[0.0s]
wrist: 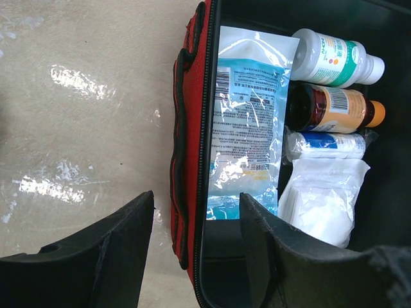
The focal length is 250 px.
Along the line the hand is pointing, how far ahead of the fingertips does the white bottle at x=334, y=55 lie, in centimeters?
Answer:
13.3
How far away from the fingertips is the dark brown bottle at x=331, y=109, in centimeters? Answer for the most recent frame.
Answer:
15.5
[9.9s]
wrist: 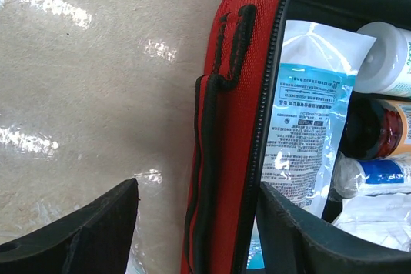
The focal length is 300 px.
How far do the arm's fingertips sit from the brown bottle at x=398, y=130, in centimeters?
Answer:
14.0
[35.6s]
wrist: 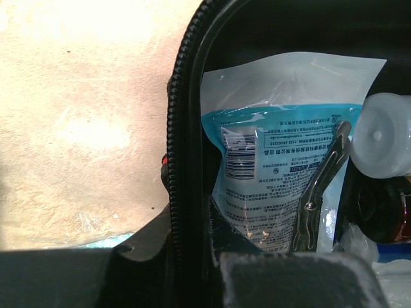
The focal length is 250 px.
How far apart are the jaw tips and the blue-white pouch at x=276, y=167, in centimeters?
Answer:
5.0
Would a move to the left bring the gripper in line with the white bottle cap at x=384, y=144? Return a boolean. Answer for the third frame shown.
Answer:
false
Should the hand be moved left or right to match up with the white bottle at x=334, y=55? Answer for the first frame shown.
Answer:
right
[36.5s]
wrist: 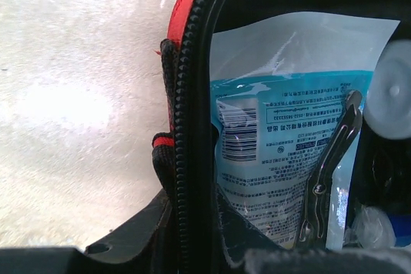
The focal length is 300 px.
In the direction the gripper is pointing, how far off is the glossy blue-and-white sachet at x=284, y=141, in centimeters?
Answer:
1.3
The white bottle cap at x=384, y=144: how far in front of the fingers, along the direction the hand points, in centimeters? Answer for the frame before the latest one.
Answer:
1.9
